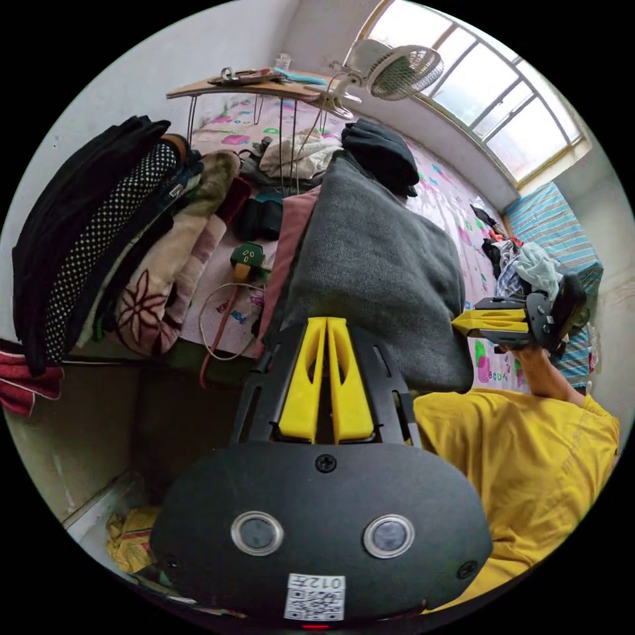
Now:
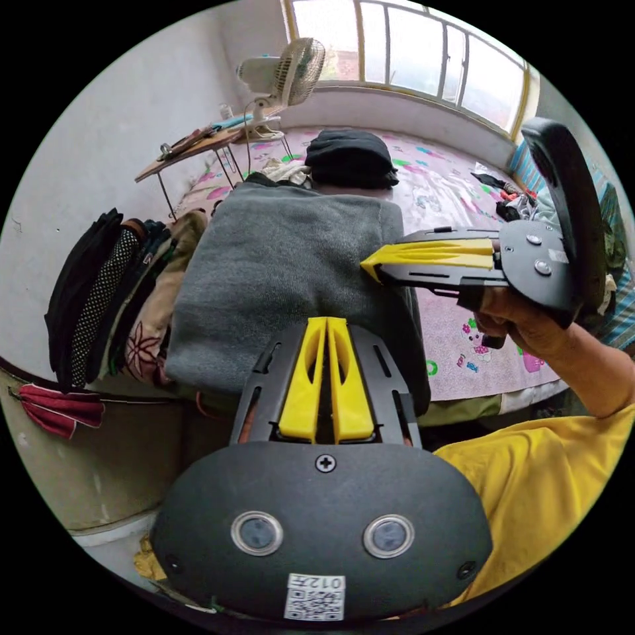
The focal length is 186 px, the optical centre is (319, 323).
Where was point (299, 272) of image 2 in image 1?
[422, 286]
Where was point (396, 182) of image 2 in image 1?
[415, 195]
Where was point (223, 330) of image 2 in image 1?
[378, 323]
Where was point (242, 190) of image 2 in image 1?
[350, 169]
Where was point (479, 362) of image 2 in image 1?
hidden
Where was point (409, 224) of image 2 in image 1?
hidden
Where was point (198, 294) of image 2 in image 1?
[348, 278]
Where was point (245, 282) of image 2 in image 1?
[392, 282]
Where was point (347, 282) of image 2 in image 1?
[442, 302]
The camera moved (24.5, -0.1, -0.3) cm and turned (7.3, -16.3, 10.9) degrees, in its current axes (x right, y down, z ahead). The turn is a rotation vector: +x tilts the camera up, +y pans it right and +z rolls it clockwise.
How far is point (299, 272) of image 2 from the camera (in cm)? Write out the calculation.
Match in image 1: (422, 286)
Lens distortion: too large to triangulate
Depth ~ 22.1 cm
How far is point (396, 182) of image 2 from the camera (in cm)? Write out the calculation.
Match in image 1: (415, 195)
Lens distortion: too large to triangulate
Depth ~ 81.0 cm
